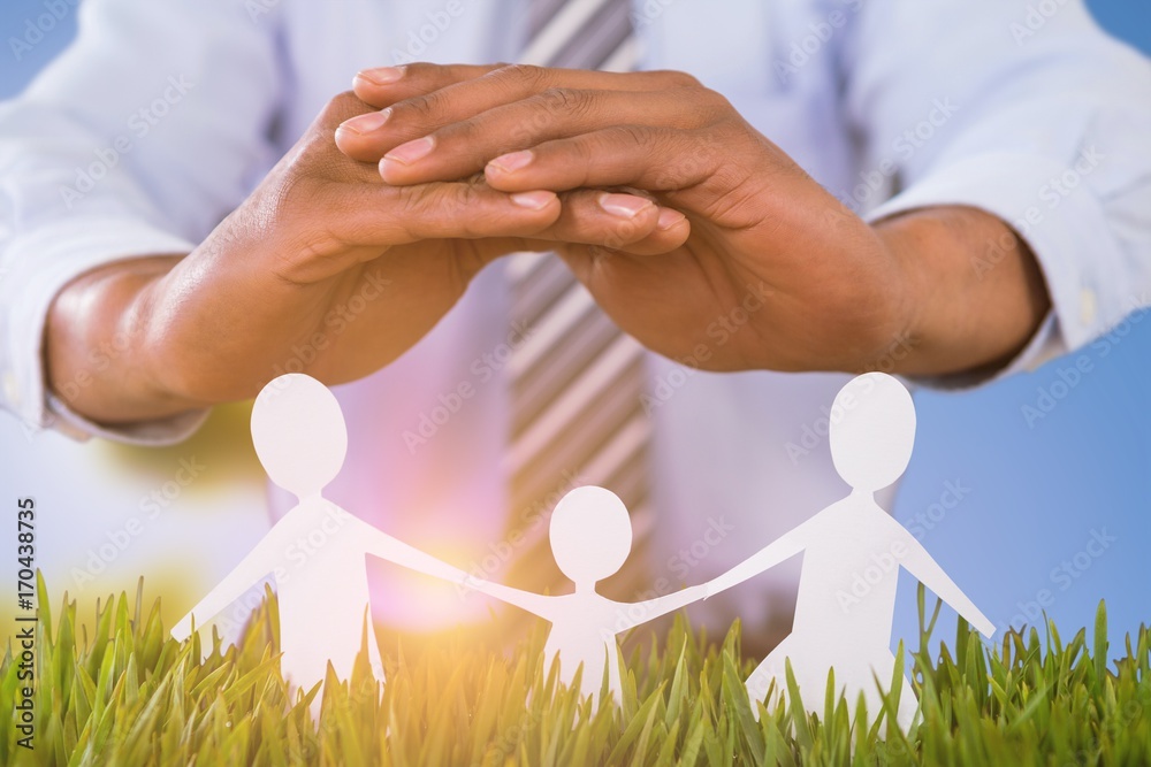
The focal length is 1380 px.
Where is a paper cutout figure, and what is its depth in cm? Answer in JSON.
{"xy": [852, 562], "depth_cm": 42.2}
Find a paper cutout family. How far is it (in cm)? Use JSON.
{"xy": [593, 557], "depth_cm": 42.3}
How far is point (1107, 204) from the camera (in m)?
0.588
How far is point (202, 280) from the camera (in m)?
0.456
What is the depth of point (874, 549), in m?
0.422
